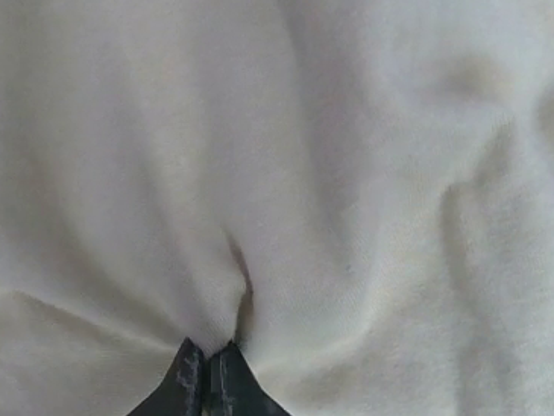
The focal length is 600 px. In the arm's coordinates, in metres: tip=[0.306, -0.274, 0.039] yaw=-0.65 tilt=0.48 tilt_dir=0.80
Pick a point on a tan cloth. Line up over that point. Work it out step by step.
Tan cloth: at (396, 148)
Where the gripper would land: (209, 341)
Error right in the image: about 0.046 m
Error up in the image: about 0.048 m
Image right, in the arm's axes = (cos(yaw), sin(yaw)) = (cos(-0.65), sin(-0.65)) = (0.796, -0.605)
Image up, in the arm's axes = (-sin(yaw), cos(yaw)) = (0.605, 0.796)
Move = error right * image right + error up * image up = 0.046 * (0.796, -0.605) + 0.048 * (0.605, 0.796) = (0.066, 0.010) m
Target = tip + move = (0.306, -0.274) + (0.066, 0.010) = (0.372, -0.264) m
Length of the move = sqrt(0.066^2 + 0.010^2) = 0.067 m
Lined up before the move (within 0.02 m)? 0.067 >= 0.02, so no
